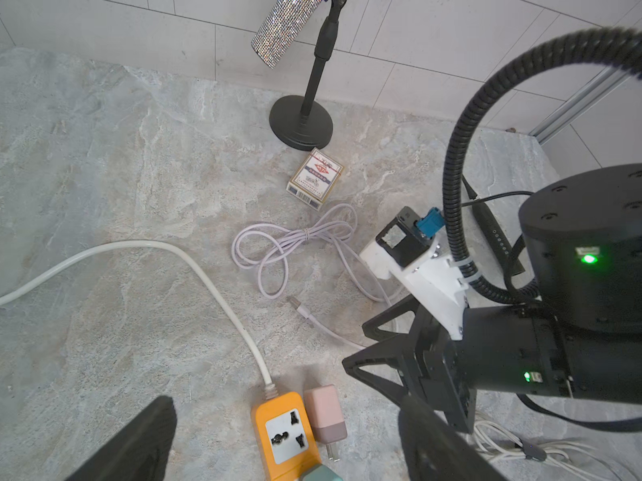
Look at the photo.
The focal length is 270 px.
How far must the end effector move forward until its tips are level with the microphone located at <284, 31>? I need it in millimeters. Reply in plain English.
Looking down the gripper's axis, the fingertips are behind the microphone located at <284, 31> by 331 millimeters.

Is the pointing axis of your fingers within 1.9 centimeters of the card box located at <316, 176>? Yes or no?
No

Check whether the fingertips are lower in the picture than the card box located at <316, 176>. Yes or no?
Yes.

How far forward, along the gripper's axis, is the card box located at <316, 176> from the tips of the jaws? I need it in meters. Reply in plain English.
The axial distance from the jaws to the card box located at <316, 176> is 0.346 meters.

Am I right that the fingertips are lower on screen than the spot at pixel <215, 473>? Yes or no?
No.

